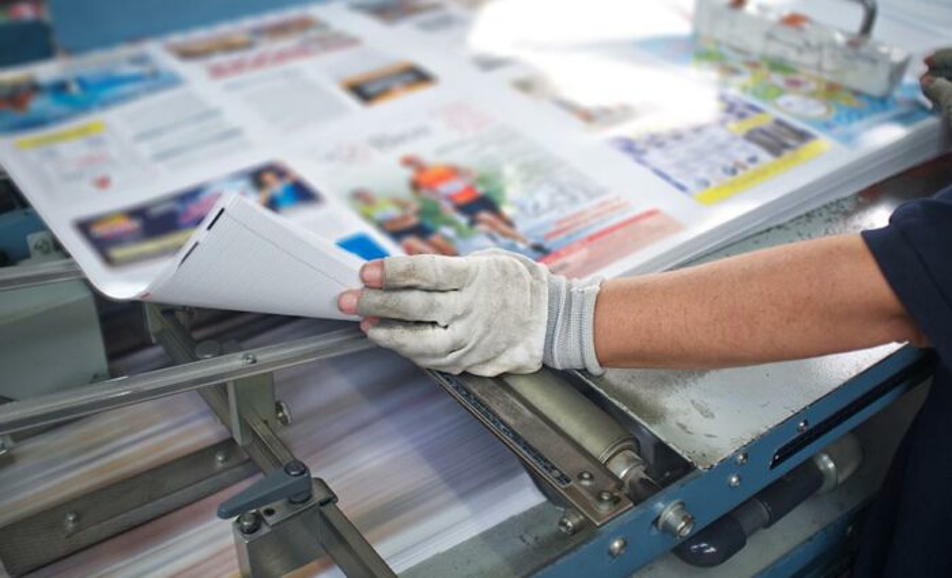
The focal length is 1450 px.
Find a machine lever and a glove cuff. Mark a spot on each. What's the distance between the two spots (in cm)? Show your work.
Machine lever: pixel (271, 490), depth: about 105.6 cm
Glove cuff: pixel (571, 324), depth: about 114.6 cm
Gap in the image plane: about 25.4 cm
Depth gap = 114.6 - 105.6 = 9.0 cm
Distance = sqrt(gap in the image plane^2 + depth gap^2) = sqrt(25.4^2 + 9.0^2) = 26.9 cm
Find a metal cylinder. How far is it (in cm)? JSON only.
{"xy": [586, 427], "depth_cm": 110.7}
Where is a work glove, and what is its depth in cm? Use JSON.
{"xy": [478, 312], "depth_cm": 112.4}
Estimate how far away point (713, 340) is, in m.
1.12
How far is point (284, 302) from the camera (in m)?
1.14
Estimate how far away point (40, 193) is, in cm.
139.6
